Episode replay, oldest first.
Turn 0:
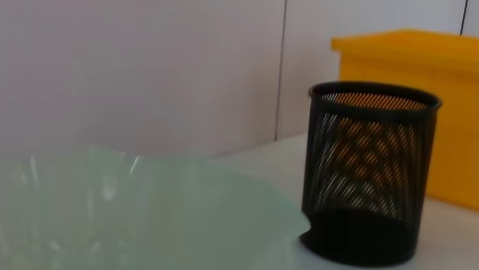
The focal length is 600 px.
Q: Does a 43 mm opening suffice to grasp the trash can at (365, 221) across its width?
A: No
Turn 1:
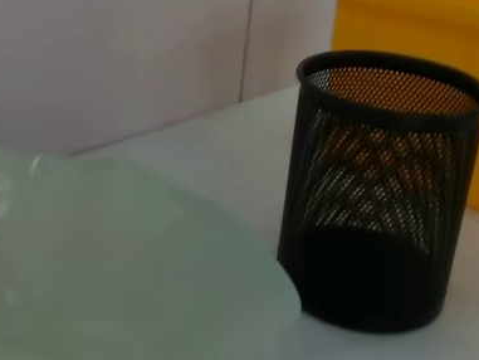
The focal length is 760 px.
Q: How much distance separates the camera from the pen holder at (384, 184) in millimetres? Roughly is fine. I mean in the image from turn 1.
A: Approximately 307 mm
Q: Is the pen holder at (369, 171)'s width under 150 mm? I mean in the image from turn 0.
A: Yes
